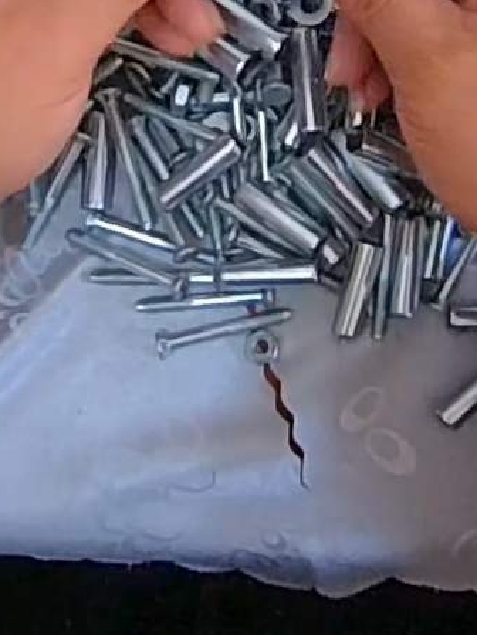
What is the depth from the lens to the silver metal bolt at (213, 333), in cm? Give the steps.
Opposite edges: (155, 346), (291, 313)
Actual size across the line of sight ~ 5.7 cm
Size in the image = sqrt((291 - 155)**2 + (346 - 313)**2) = 140 px
Focal length ~ 850 px
Distance from the camera = focal length * actual size / size in the image = 850 * 5.7 / 140 = 34.6 cm
